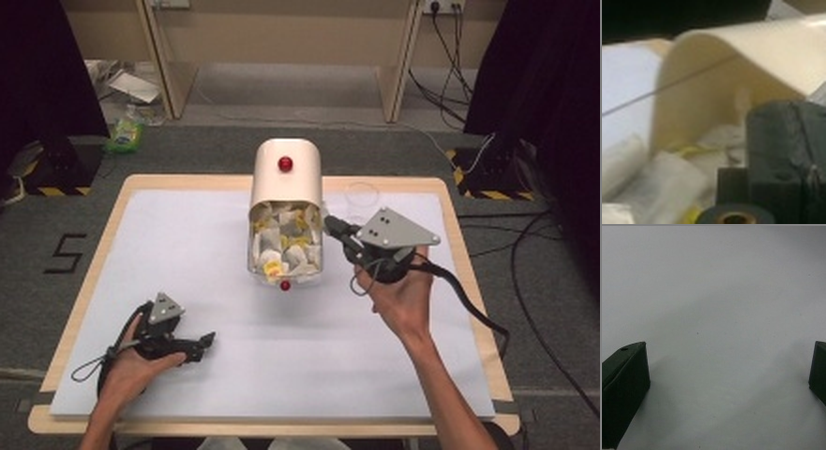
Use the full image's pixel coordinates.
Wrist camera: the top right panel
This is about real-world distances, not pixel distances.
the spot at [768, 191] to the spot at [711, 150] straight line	18 cm
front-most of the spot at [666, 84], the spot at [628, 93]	the spot at [666, 84]
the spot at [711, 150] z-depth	26 cm
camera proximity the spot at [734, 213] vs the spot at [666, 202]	the spot at [734, 213]
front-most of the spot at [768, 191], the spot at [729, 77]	the spot at [768, 191]
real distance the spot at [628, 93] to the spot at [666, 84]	30 cm
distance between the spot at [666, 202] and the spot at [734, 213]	16 cm
